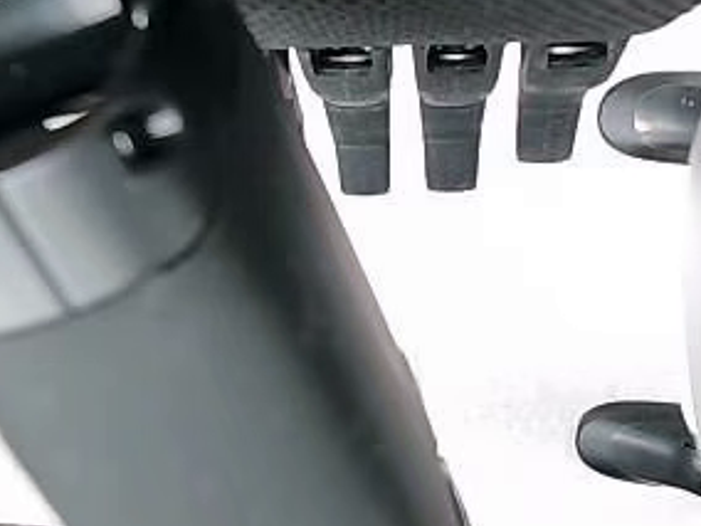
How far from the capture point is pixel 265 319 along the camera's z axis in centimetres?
6.1

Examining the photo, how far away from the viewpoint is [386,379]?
0.074 meters

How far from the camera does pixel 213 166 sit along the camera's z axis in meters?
0.056

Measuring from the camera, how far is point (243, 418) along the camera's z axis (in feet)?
0.204

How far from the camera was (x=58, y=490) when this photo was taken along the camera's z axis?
0.063 meters

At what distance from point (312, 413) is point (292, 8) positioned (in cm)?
4.4

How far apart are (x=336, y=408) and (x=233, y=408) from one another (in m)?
0.010

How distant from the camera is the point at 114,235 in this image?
0.171ft

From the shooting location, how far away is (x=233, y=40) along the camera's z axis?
0.200ft

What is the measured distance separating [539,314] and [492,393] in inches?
3.24

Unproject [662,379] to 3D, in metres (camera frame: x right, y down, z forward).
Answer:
(0.254, 0.093, 0.599)

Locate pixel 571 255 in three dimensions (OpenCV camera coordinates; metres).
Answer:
(0.183, -0.008, 0.611)

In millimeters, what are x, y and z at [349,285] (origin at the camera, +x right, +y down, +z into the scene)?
(0, 2, 70)

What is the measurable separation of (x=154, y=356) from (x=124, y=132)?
0.017 metres

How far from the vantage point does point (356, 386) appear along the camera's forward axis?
0.070m

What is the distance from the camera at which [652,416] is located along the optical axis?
0.587m
